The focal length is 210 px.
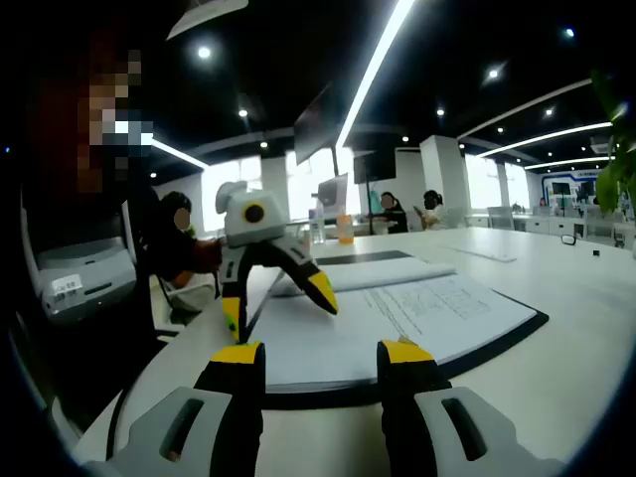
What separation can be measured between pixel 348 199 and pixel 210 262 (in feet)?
2.875

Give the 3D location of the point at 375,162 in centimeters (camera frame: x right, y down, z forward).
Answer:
(60.3, -91.6, 213.6)

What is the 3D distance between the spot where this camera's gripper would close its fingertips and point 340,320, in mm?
83

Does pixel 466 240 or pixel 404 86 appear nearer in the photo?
pixel 466 240

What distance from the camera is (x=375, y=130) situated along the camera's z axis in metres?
3.955

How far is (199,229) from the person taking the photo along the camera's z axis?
15.550 feet

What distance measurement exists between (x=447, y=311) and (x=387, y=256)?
33.7 centimetres

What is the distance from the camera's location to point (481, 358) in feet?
0.350

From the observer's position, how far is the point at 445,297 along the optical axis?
8.71 inches

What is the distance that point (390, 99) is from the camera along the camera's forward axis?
9.356ft

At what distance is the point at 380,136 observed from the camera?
13.987 feet

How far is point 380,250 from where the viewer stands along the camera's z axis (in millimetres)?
619

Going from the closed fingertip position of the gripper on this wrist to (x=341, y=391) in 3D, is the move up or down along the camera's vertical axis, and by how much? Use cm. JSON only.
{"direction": "down", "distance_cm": 3.7}

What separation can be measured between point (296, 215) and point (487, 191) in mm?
5114

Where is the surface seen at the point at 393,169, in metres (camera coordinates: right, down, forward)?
(0.772, -0.811, 2.042)

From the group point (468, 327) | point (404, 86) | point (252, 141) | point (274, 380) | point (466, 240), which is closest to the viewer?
point (274, 380)

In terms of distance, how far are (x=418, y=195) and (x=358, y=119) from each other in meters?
2.329

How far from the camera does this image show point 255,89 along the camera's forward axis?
2382 millimetres

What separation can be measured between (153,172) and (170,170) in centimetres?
50.2

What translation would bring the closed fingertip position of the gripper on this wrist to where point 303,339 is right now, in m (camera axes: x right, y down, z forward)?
(-0.026, 0.030, 0.051)

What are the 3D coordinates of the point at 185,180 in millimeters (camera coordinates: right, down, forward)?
(-3643, -1773, 4667)

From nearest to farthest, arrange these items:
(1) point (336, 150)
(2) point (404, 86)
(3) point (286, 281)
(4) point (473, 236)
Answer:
(3) point (286, 281)
(4) point (473, 236)
(1) point (336, 150)
(2) point (404, 86)

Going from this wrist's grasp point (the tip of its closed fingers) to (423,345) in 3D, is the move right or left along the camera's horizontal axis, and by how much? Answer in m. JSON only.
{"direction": "right", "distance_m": 0.074}

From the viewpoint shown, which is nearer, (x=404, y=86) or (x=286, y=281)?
(x=286, y=281)

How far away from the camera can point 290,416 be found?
9.3 centimetres

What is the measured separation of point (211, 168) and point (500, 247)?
572.6 cm
